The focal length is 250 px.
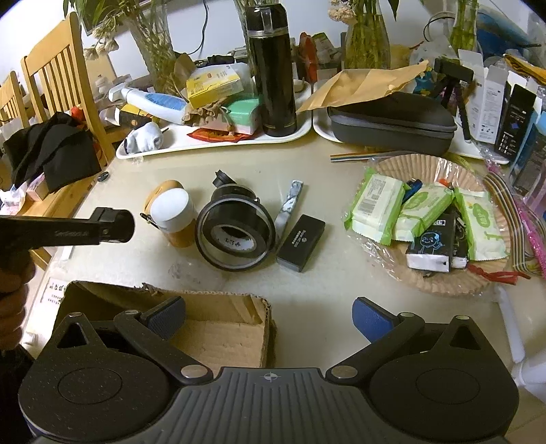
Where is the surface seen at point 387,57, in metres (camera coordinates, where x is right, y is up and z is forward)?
(0.249, 0.379, 0.399)

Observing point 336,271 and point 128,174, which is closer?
point 336,271

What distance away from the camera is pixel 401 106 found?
0.317m

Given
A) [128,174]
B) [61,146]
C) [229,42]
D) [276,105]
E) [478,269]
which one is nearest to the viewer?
[478,269]

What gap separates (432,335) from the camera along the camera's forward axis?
7.2cm

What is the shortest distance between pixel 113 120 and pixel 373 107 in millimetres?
577

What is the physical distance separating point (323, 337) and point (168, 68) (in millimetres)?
627

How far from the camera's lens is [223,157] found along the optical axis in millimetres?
428

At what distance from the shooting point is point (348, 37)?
39.9cm

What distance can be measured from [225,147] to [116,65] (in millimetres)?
1067

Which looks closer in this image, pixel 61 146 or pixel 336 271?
pixel 336 271

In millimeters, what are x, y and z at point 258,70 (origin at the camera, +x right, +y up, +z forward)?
(-18, 267, 349)

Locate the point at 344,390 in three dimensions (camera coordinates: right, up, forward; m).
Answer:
(0.017, -0.035, 0.049)

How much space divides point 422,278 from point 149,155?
1.733 ft

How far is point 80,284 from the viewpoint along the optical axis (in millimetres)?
226

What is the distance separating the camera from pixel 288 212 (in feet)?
1.063

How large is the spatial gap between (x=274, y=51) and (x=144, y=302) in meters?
0.377

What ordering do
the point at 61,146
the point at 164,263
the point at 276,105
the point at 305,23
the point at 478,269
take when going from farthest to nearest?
the point at 305,23 → the point at 61,146 → the point at 276,105 → the point at 164,263 → the point at 478,269

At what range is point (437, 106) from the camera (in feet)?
1.030

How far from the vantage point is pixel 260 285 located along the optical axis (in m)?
0.282

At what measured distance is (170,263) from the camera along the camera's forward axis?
1.032ft

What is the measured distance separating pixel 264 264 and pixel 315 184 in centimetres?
14.4

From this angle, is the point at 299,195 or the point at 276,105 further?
the point at 276,105
